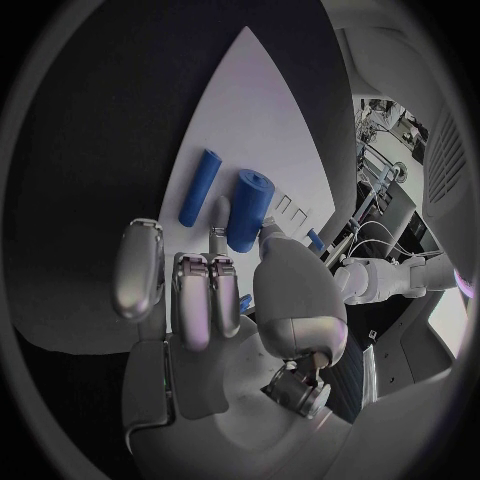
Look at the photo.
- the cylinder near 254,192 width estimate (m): 0.027
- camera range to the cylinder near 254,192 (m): 0.096
